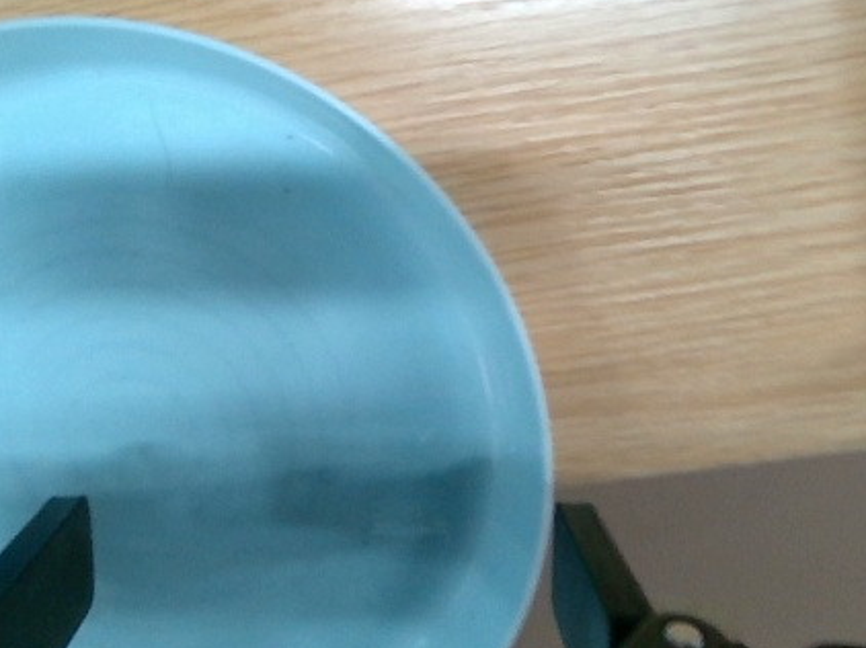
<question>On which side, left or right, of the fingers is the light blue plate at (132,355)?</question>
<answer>The light blue plate at (132,355)? left.</answer>
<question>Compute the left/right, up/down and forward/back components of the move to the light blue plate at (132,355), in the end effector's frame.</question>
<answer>It's 44 mm left, 32 mm up and 15 mm forward in the gripper's frame.</answer>
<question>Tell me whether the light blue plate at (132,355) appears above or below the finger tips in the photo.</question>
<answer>The light blue plate at (132,355) appears above the finger tips in the photo.</answer>
